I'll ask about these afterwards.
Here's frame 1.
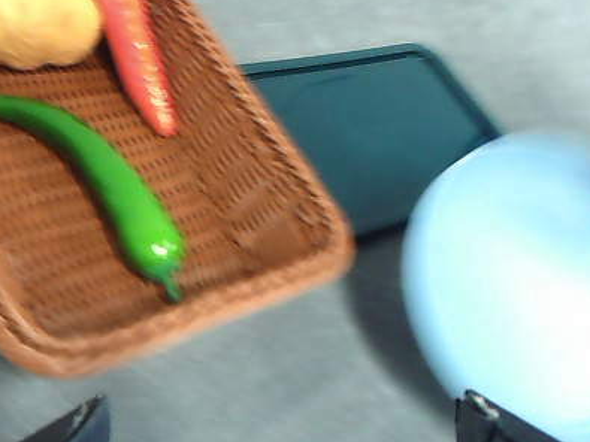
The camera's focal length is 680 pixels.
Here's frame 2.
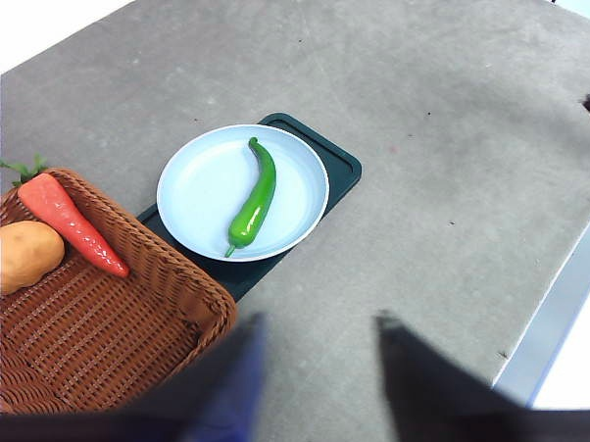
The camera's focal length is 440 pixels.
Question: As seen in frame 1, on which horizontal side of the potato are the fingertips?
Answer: Right.

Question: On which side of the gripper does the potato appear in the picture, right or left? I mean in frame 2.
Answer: Left.

